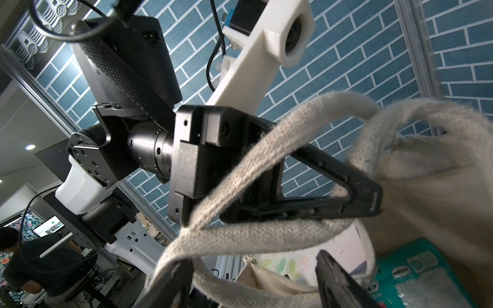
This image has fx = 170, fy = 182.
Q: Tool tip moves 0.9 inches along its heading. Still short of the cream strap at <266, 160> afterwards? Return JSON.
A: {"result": false}
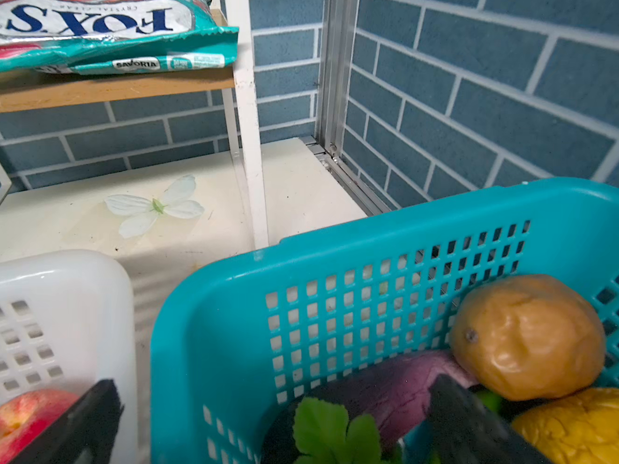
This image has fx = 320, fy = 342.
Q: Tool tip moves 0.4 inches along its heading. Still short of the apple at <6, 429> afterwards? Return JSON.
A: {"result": true}
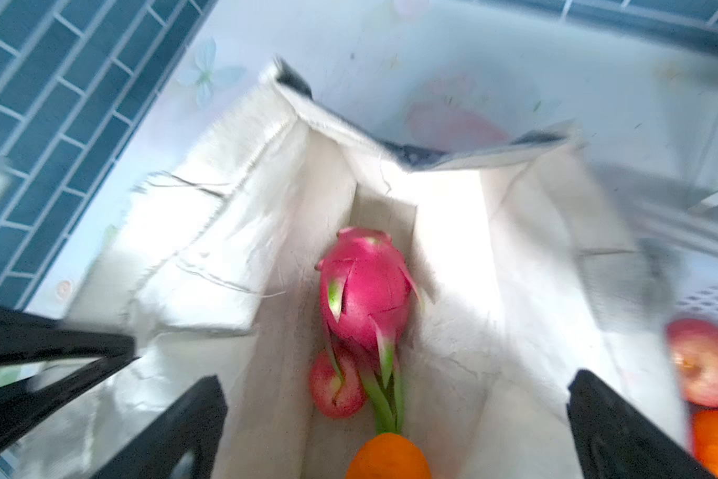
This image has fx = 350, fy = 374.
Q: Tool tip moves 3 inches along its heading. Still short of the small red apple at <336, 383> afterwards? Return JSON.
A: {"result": true}
